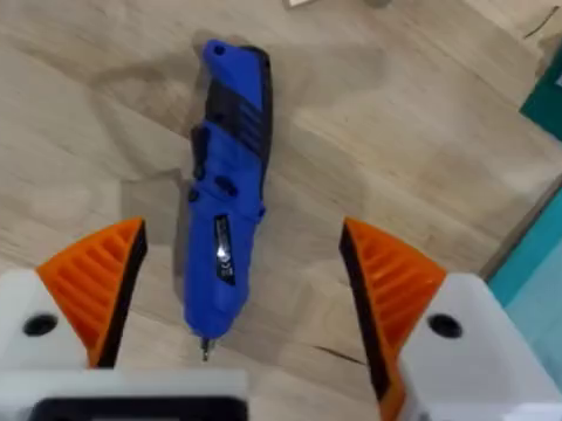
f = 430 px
The object referred to as the blue cylindrical electric screwdriver at <227, 200> is roughly 19.7 centimetres long.
The blue cylindrical electric screwdriver at <227, 200> is approximately 4.9 centimetres in width.
